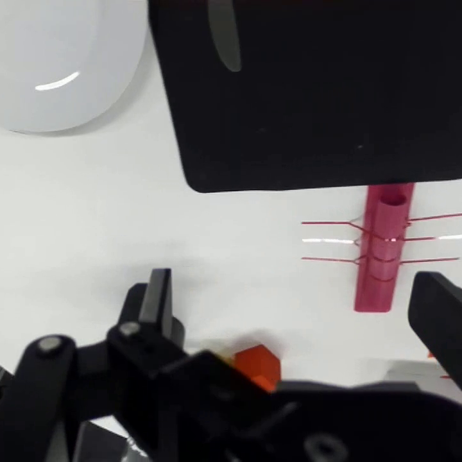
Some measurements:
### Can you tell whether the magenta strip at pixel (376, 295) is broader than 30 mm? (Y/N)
Y

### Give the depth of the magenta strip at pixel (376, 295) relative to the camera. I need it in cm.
50

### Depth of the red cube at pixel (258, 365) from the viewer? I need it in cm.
61

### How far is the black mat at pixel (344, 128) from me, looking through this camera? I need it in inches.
16

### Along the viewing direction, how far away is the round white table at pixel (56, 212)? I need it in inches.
20

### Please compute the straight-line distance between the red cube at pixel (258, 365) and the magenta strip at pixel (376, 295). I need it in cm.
20

